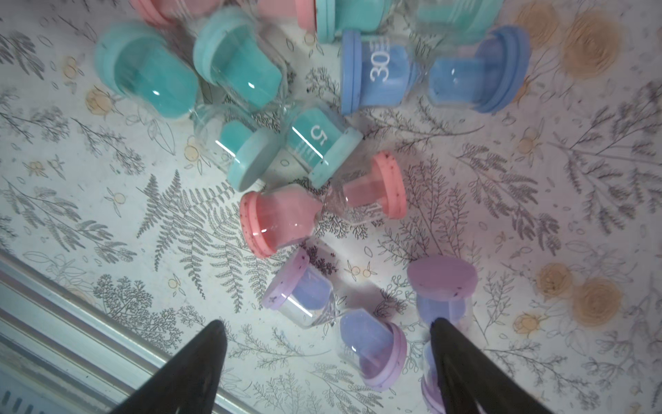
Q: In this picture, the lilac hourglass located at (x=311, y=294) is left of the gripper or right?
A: Left
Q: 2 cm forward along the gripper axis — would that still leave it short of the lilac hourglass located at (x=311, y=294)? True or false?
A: True
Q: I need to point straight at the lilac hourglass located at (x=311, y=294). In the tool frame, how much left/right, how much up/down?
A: Left 1.1 cm, down 3.1 cm
